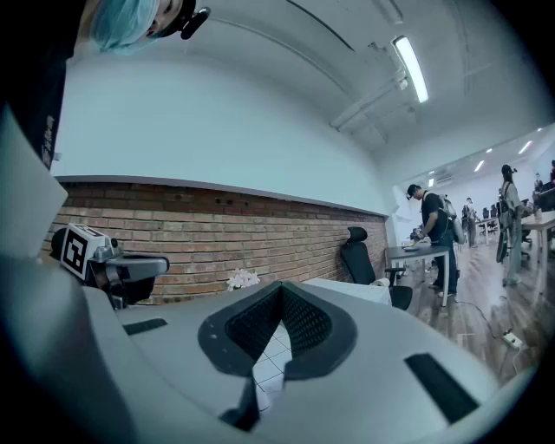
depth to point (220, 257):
75 centimeters
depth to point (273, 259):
93 centimeters
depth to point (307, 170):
113 centimeters
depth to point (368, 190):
188 centimeters
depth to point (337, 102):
157 centimeters
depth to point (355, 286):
75 centimeters
